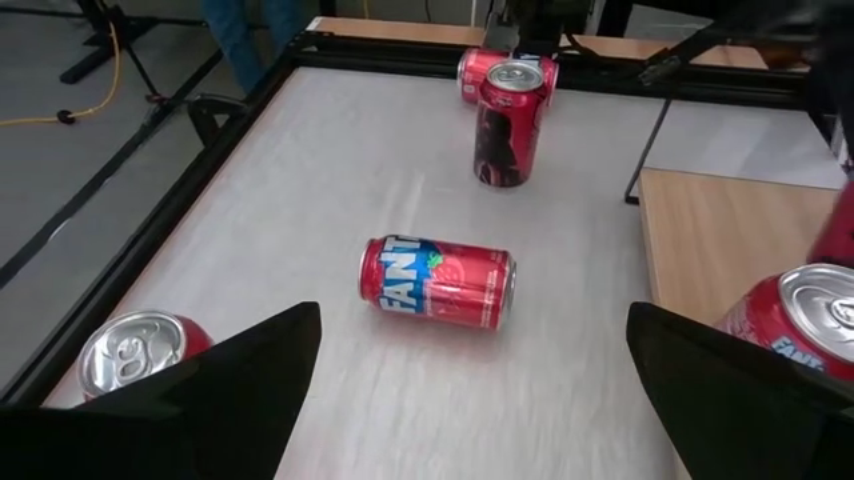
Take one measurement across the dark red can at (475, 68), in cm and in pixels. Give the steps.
Physical span ≈ 6.2 cm
Endpoints: (460, 92), (488, 50)
Span in the image = sqrt((488 - 460)^2 + (92 - 50)^2) = 50 px
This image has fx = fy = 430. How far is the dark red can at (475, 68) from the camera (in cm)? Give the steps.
Distance from the camera = focal length * physical span / span in the image = 430 * 6.2 / 50 = 53.3 cm
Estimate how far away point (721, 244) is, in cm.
37.1
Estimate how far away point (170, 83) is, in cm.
216.0
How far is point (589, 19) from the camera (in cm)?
55.8
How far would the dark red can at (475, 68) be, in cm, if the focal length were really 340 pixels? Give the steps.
Distance from the camera = focal length * physical span / span in the image = 340 * 6.2 / 50 = 42.2 cm
